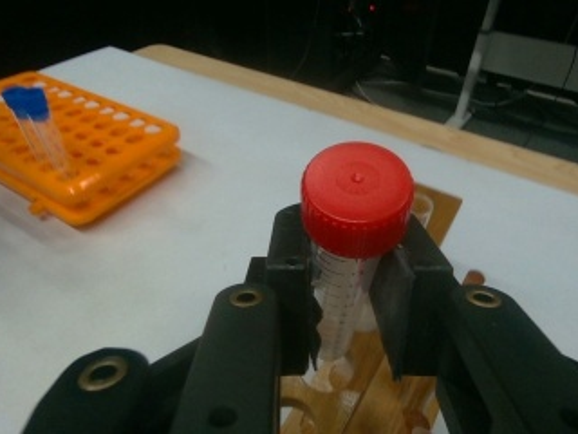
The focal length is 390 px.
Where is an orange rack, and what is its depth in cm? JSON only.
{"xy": [121, 141], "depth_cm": 34.9}
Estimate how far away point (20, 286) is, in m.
0.287
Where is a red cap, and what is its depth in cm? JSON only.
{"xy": [358, 178], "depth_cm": 7.2}
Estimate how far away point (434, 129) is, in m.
0.506
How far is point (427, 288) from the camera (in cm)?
7.2
